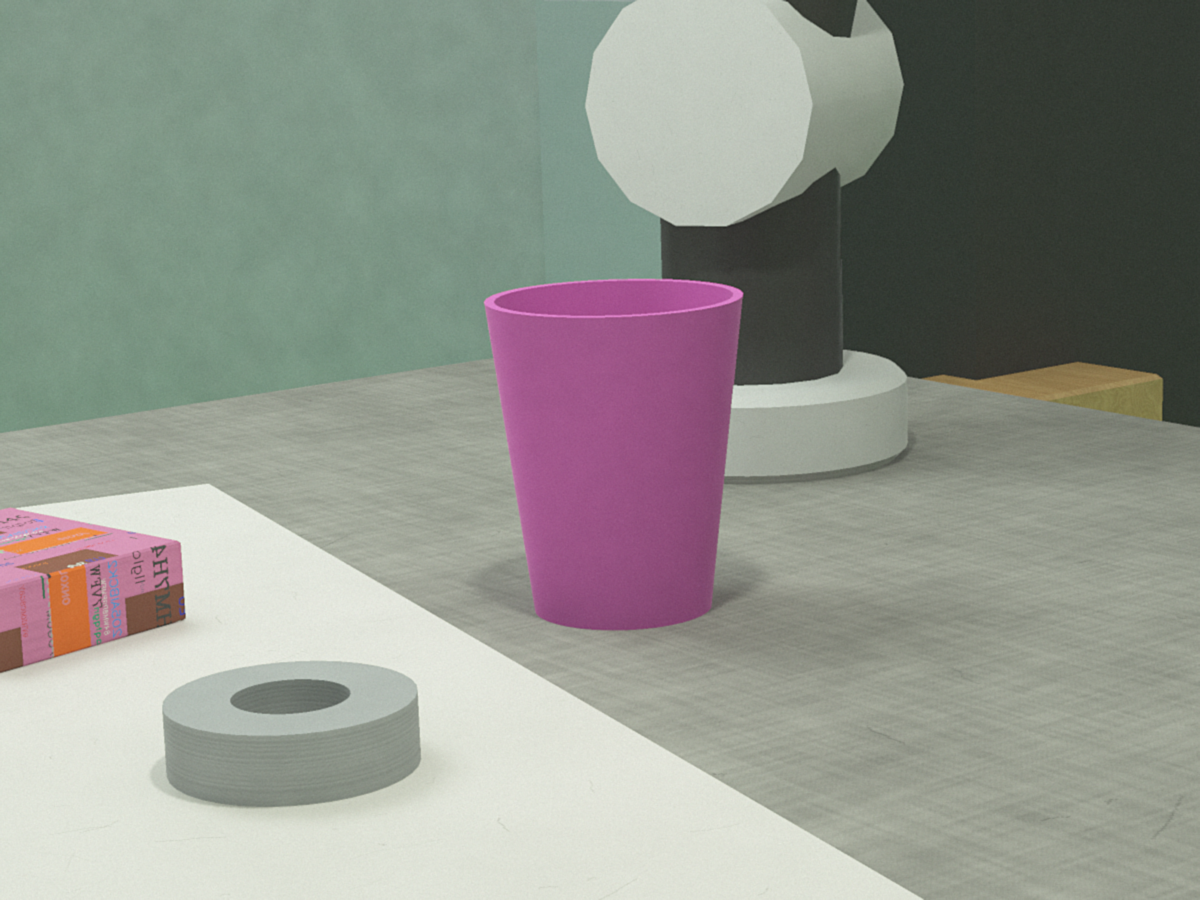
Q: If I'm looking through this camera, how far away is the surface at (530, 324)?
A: Roughly 0.805m.
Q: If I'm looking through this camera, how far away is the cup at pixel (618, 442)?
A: Roughly 0.808m.
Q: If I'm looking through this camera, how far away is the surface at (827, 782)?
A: Roughly 0.679m.
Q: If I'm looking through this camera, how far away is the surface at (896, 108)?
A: Roughly 1.082m.
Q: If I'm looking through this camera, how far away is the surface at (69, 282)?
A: Roughly 3.386m.
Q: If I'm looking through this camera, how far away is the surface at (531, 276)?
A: Roughly 3.246m.
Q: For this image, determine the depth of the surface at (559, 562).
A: Roughly 0.828m.
